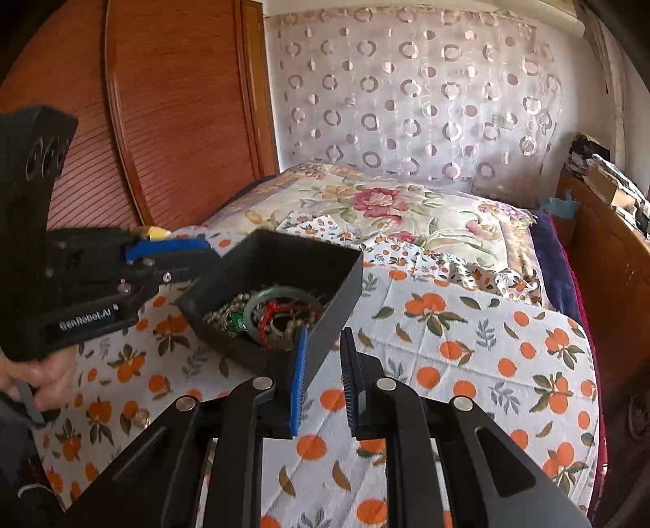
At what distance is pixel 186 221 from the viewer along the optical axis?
94.4 cm

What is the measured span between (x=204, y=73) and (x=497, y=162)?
195.2 cm

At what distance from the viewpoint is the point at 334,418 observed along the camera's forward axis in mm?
165

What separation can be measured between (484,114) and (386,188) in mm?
1126

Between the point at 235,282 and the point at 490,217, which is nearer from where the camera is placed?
the point at 235,282

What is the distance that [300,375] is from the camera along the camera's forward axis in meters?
0.084

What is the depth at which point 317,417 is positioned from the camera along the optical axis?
167 mm

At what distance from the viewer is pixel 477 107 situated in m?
1.239

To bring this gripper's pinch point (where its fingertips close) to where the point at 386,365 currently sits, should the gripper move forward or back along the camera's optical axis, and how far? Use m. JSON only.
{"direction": "forward", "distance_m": 0.067}

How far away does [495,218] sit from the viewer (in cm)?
90.1

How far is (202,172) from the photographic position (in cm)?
95.1

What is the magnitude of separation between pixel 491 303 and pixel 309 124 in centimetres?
215.2

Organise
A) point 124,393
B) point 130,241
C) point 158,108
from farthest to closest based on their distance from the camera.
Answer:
point 158,108 → point 124,393 → point 130,241

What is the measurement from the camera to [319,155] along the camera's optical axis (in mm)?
2050

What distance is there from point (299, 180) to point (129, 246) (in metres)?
1.161

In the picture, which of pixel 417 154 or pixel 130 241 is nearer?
pixel 130 241

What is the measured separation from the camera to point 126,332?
0.236 meters

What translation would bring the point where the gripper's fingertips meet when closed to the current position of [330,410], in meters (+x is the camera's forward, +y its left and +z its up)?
(0.042, -0.004, -0.067)

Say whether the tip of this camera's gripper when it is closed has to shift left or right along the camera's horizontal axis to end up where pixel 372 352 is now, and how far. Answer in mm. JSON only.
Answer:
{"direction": "right", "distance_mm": 41}

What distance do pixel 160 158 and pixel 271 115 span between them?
1.562 m

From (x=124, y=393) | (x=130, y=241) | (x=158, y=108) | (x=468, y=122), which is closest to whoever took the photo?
(x=130, y=241)

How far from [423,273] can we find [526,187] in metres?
1.629

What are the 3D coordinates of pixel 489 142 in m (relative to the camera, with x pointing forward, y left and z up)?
(1.359, -1.227, 0.971)

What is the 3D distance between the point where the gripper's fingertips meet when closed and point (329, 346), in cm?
7.8

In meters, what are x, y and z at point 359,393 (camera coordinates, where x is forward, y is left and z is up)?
(0.074, -0.012, -0.039)

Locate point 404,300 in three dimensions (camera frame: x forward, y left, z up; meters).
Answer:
(0.251, -0.084, -0.027)

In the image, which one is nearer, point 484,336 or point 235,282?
point 484,336
